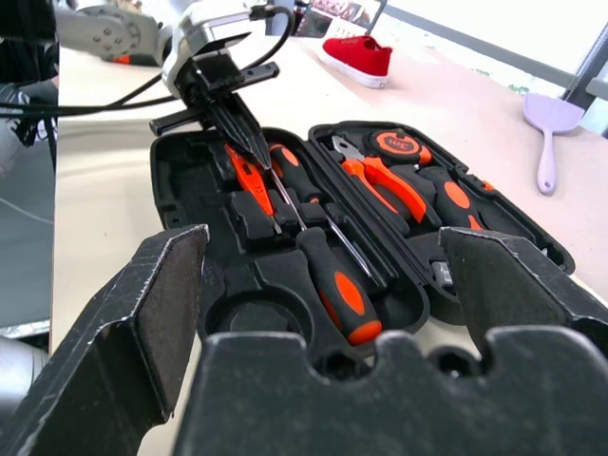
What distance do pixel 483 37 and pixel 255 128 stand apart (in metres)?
0.808

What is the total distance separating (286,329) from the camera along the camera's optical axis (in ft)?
0.711

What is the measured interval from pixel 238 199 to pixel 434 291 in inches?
6.16

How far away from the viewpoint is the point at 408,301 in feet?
0.792

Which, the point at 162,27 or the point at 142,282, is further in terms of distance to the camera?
the point at 162,27

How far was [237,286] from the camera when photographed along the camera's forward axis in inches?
9.28

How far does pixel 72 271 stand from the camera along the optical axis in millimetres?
242

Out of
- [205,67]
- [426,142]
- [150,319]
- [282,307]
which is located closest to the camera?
[150,319]

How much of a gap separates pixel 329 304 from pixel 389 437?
0.197 metres

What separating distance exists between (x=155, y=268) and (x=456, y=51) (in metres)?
1.061

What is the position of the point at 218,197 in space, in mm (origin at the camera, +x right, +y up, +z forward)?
(-68, 25, 313)

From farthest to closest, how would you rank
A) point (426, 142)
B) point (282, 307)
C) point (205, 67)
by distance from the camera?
point (426, 142) → point (205, 67) → point (282, 307)

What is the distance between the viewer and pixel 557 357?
4.6 centimetres

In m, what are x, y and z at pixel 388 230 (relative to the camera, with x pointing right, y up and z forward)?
(0.066, -0.003, 0.282)

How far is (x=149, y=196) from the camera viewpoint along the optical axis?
310 mm

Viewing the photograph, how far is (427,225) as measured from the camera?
306mm

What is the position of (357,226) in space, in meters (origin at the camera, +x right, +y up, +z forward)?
(0.043, 0.000, 0.284)

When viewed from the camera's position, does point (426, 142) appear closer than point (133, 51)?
No

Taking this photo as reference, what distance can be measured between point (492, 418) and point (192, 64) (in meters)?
0.312

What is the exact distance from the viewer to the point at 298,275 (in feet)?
0.801

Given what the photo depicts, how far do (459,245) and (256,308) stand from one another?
0.511 feet

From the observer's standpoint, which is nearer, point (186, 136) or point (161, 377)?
point (161, 377)

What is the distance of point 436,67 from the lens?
861mm
